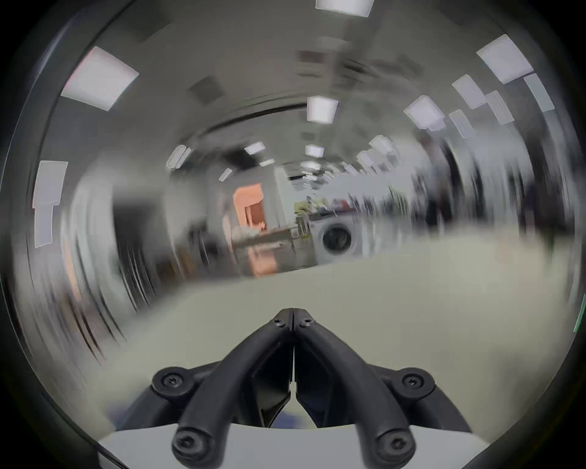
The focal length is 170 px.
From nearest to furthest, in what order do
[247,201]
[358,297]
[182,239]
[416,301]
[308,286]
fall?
[416,301], [358,297], [308,286], [182,239], [247,201]

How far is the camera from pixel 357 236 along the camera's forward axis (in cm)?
198.7

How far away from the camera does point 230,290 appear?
0.84m

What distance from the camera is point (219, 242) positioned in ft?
21.12

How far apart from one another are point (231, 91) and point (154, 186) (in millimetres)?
3906

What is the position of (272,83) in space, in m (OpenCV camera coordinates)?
(-0.679, -4.867, 4.138)

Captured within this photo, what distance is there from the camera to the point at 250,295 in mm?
743

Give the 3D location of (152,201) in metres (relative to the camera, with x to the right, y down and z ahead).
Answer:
(-4.640, -1.085, 4.375)

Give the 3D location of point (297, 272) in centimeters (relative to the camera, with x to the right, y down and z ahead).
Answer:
(2.0, 20.8, 94.4)

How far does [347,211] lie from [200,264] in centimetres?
457.8

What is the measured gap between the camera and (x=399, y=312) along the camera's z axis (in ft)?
1.27

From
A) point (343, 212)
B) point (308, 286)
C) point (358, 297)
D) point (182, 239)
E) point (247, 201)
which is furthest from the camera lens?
point (247, 201)

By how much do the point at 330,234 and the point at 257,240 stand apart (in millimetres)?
894

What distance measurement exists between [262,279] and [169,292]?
2.90m

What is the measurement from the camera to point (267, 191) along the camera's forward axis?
6.87 meters

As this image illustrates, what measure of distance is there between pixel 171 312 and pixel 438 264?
4.054ft

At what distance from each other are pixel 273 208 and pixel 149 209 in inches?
186.14

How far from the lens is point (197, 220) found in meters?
5.92

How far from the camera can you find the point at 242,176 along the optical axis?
6.86 metres

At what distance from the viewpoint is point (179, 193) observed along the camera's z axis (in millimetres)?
5078

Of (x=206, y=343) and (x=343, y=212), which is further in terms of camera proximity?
(x=343, y=212)

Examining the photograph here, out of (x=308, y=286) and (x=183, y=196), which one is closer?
(x=308, y=286)

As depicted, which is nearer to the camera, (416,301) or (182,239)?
(416,301)
